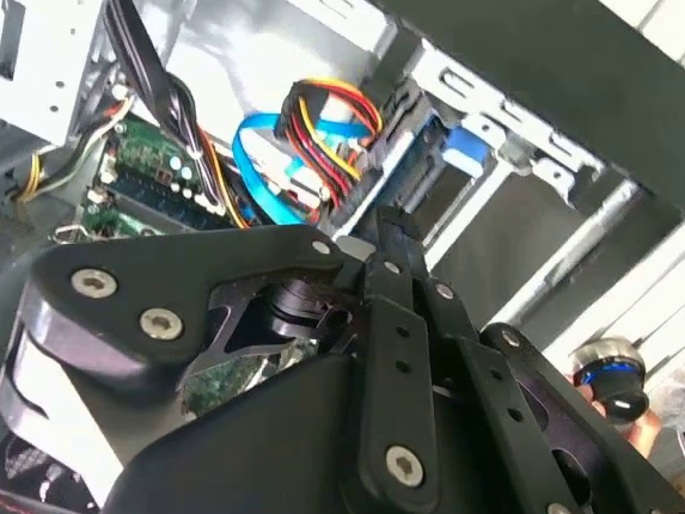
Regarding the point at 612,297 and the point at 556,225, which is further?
the point at 612,297

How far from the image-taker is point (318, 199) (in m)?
0.357

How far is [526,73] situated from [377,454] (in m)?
0.135

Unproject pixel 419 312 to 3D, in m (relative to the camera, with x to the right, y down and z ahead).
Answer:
(0.020, 0.014, 0.121)

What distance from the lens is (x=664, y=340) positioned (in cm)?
42.5

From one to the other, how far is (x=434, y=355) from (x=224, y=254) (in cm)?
5.2

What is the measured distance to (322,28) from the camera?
0.996 feet

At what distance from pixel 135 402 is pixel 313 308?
4.7 cm

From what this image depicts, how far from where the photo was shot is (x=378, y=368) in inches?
3.06

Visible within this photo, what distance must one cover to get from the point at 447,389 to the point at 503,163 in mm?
116

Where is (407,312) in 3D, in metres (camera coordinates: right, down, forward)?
(0.013, 0.011, 0.097)

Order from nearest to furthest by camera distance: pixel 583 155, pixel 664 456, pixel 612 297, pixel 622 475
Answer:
pixel 622 475, pixel 583 155, pixel 612 297, pixel 664 456

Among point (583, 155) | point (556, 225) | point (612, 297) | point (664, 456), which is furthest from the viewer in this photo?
point (664, 456)

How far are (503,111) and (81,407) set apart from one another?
0.494ft

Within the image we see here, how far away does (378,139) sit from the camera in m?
0.236

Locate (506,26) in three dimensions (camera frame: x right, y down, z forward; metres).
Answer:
(0.050, -0.071, 0.144)

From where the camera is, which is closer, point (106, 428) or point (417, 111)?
point (106, 428)

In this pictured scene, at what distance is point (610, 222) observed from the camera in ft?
0.594

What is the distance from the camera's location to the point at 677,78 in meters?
0.149

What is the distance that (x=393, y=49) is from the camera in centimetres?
15.3

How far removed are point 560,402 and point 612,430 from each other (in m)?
0.012

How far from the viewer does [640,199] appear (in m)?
0.174

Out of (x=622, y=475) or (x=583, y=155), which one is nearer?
(x=622, y=475)
